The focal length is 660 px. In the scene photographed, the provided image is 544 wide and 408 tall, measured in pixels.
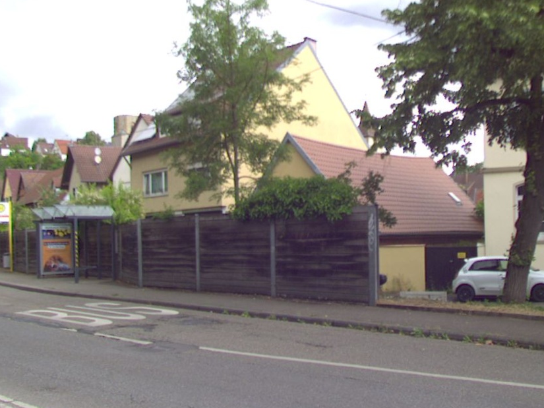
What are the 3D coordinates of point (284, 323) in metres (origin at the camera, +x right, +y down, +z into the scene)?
(0.23, 2.14, 11.99)

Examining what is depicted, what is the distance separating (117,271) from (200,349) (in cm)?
1489

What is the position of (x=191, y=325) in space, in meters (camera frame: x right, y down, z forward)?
(-1.49, 2.20, 12.12)

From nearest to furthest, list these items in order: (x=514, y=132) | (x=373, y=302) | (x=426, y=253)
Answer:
(x=373, y=302)
(x=514, y=132)
(x=426, y=253)

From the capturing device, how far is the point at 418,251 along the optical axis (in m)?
26.2

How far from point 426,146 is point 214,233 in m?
5.88

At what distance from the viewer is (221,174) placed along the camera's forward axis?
17.4 meters

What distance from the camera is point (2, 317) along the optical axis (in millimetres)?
14884

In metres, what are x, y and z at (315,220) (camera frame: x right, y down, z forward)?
(0.99, 0.37, 14.77)

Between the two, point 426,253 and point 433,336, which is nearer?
point 433,336

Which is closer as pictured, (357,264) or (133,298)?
(357,264)

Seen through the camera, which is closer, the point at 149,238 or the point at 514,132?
the point at 514,132

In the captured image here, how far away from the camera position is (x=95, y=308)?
617 inches

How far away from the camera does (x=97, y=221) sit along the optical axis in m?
25.0

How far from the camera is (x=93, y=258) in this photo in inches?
1041

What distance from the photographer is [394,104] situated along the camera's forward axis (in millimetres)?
16113

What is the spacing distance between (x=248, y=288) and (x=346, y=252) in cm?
333

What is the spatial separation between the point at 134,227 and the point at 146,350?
11.4 m

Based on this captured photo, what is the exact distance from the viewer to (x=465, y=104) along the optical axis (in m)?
15.5

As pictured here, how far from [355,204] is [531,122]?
14.0ft

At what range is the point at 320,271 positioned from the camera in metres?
14.6

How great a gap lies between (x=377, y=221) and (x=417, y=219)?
58.9 feet

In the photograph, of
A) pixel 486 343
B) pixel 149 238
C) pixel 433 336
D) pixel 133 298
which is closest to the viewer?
pixel 486 343
